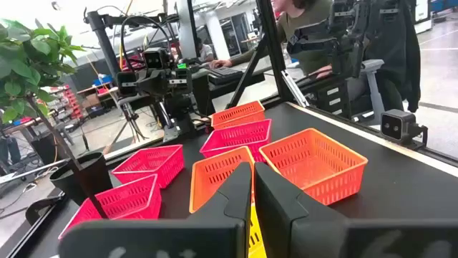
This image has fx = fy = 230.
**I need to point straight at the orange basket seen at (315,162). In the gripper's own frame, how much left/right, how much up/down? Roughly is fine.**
right 6 inches, down 6 inches

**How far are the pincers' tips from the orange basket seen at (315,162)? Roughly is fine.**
around 15 inches

